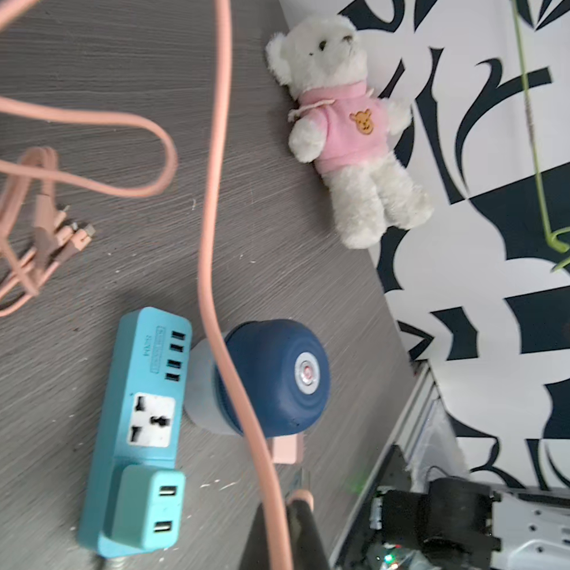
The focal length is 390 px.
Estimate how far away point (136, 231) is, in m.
0.34
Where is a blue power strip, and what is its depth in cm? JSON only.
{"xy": [137, 485], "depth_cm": 23.0}
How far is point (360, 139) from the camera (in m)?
0.54
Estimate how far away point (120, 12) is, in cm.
36.8
